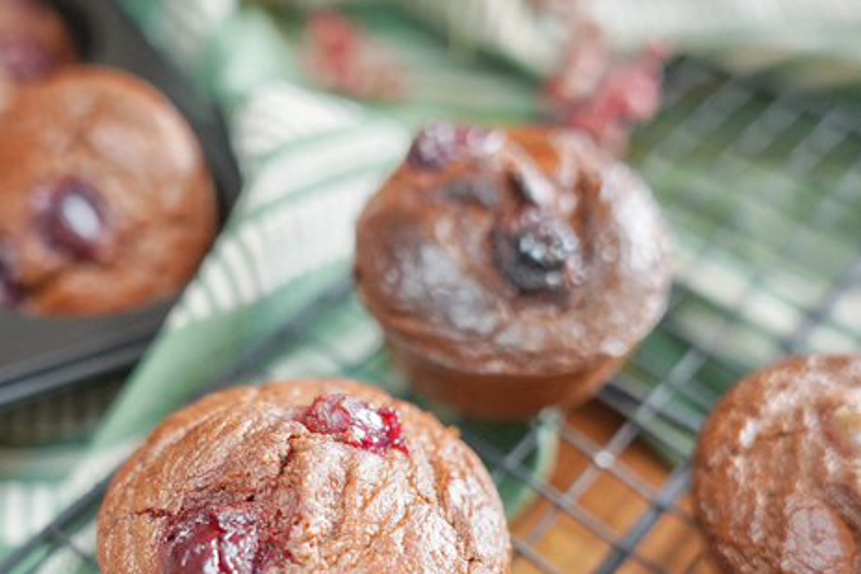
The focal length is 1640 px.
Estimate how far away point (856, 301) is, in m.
0.38
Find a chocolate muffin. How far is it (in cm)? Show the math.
Pixel: (303, 550)
Edges: (99, 547), (507, 554)
Span in the image = sqrt((507 - 99)**2 + (554 - 547)**2) = 408 px
True span ~ 7.2 cm
Depth = focal length * true span / span in the image = 1640 * 7.2 / 408 = 28.9 cm
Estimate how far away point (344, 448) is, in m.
0.29
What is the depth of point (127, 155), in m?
0.37
